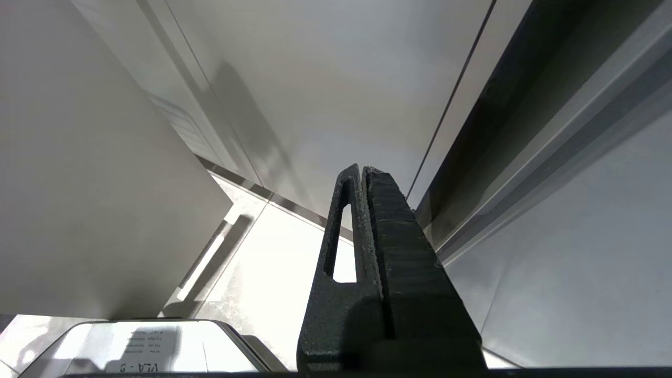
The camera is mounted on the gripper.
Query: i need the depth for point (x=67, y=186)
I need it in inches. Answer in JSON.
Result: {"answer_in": 15.6}
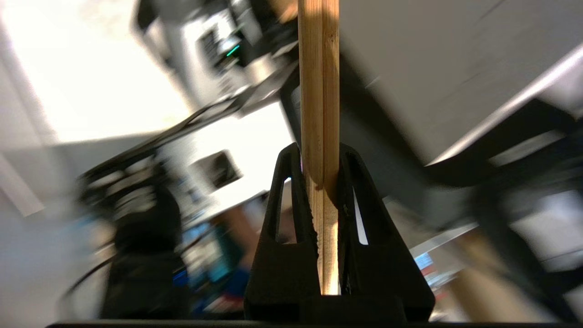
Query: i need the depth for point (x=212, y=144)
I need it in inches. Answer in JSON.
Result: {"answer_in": 15.3}
